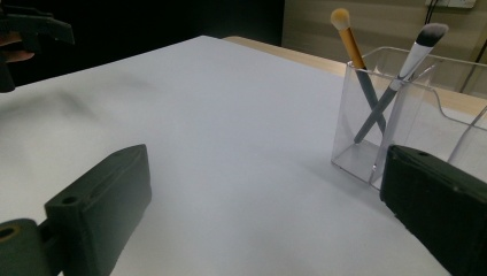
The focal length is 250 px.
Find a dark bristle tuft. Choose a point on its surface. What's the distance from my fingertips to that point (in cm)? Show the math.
Where the fingertips would meet: at (262, 152), depth ≈ 11.2 cm
Dark bristle tuft: at (433, 31), depth ≈ 12.9 cm
Forward = object depth - fingertip depth = 12.9 - 11.2 = 1.7 cm
Right of the fingertips ≈ 9.0 cm
Down from the fingertips ≈ -6.2 cm
Total distance = √(forward² + right² + down²) = √(1.7² + 9.0² + (-6.2)²) = 11.1 cm
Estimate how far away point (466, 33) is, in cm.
109.1
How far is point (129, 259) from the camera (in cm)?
18.1
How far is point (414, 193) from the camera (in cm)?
7.7
